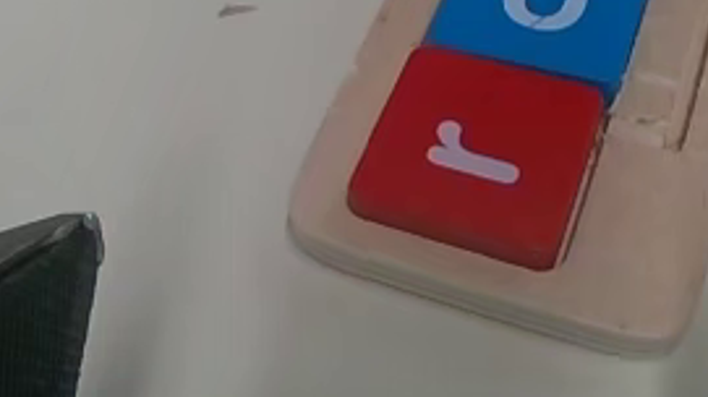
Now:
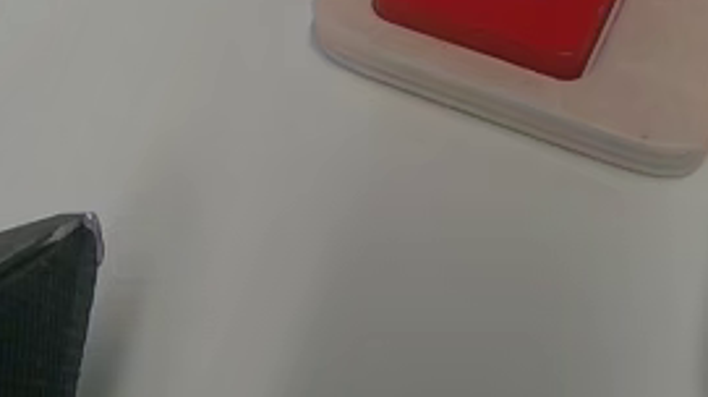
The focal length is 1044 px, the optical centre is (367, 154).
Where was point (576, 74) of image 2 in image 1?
[549, 264]
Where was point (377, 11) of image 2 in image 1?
[352, 210]
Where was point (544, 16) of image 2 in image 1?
[516, 208]
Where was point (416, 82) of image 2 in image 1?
[394, 277]
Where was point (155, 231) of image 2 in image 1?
out of view
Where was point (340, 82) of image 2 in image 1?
[318, 277]
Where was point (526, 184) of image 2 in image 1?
[509, 374]
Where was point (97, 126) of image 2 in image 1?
hidden
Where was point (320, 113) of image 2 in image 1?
[300, 311]
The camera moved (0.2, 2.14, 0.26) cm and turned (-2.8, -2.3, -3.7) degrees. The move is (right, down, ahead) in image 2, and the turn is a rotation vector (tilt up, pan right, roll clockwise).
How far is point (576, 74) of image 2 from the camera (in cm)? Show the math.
Same point in image 1: (549, 264)
Lens distortion: small
With the camera's turn undone = (549, 264) rotated by (2.8, 2.3, 3.7) degrees = (586, 226)
Shift in y = 226 - 74 = 152 px
Pixels from centre = 226 - 154 = 72 px
Depth = (focal length · move down - pixels from centre · move ahead) / shift = (1044 · 2.14 - 72 · 0.26) / 152 = (2234.16 - 18.72) / 152 = 2215.44 / 152 = 14.6 cm
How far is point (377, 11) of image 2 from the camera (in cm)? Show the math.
Same point in image 1: (352, 210)
Lens distortion: small
With the camera's turn undone = (352, 210) rotated by (2.8, 2.3, 3.7) degrees = (392, 159)
Shift in y = 159 - 11 = 148 px
Pixels from centre = 159 - 154 = 5 px
Depth = (focal length · move down - pixels from centre · move ahead) / shift = (1044 · 2.14 - 5 · 0.26) / 148 = (2234.16 - 1.3) / 148 = 2232.86 / 148 = 15.1 cm
